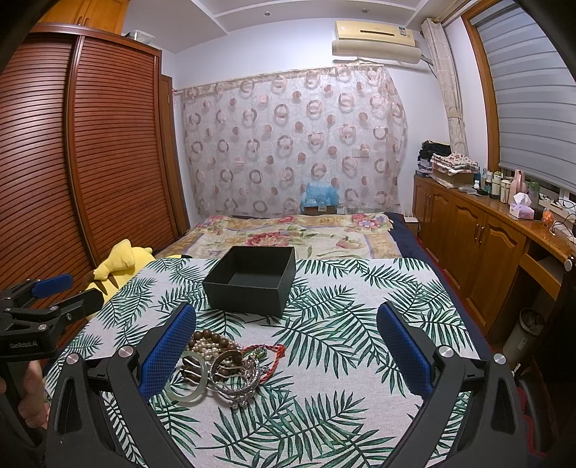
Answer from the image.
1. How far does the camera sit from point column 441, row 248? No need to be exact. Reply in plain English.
From where the picture was taken, point column 441, row 248 is about 1.5 meters away.
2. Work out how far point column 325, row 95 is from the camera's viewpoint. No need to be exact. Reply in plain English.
In this image, the depth of point column 325, row 95 is roughly 1.8 meters.
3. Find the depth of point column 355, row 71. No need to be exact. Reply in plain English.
Point column 355, row 71 appears at a camera distance of 1.6 meters.
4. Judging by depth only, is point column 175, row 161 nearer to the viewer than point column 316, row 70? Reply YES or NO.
NO
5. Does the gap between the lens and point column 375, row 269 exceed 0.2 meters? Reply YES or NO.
YES
